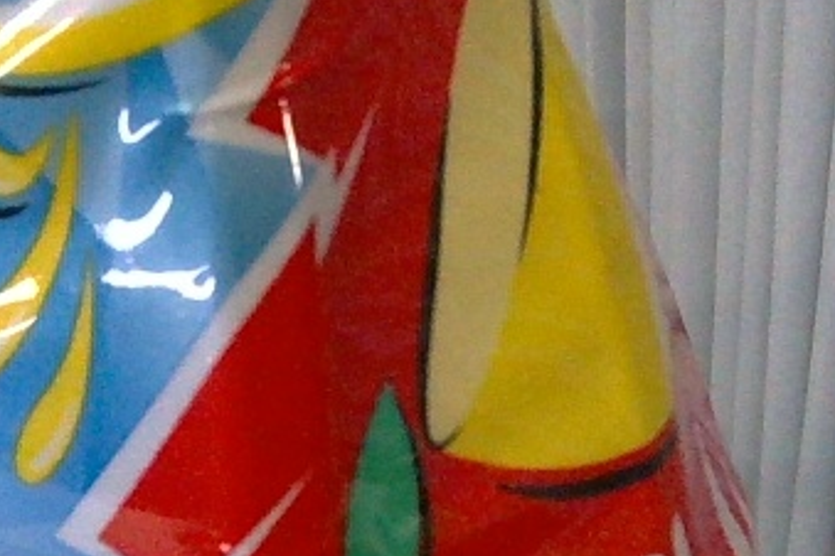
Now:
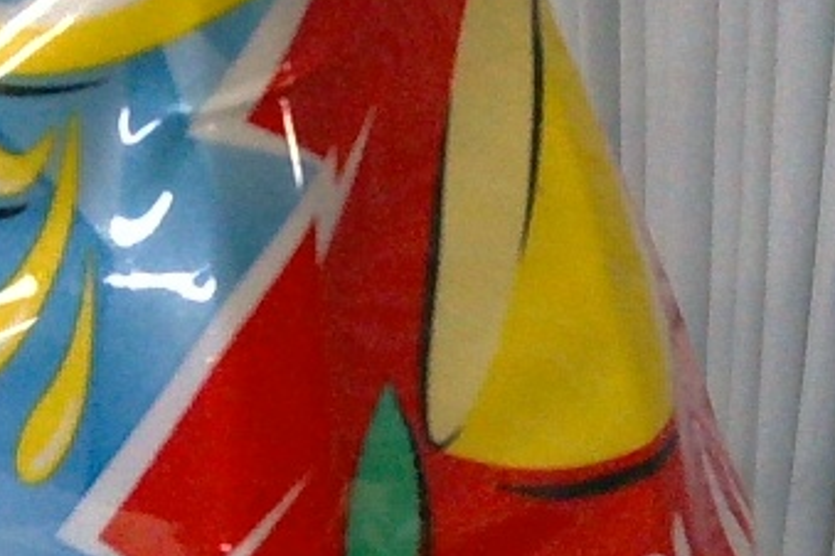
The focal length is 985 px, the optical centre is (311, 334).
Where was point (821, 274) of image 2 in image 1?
[826, 277]
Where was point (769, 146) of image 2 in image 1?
[775, 148]
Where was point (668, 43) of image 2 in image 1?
[674, 42]
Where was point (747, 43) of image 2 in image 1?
[753, 43]
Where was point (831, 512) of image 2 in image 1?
out of view
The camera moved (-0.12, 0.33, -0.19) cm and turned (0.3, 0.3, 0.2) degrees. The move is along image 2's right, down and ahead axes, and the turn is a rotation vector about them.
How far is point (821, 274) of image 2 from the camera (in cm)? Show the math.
Match in image 1: (826, 277)
Lens distortion: small
With the camera's turn undone = (826, 277) rotated by (-0.3, -0.3, -0.2) degrees = (819, 281)
Shift in y = 281 - 274 = 7 px, too small to triangulate
Depth by eye: about 44.3 cm
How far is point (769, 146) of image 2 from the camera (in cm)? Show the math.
Match in image 1: (775, 148)
Lens distortion: small
With the camera's turn undone = (775, 148) rotated by (-0.3, -0.3, -0.2) degrees = (768, 152)
Shift in y = 152 - 146 = 6 px, too small to triangulate
Depth by eye: about 45.9 cm
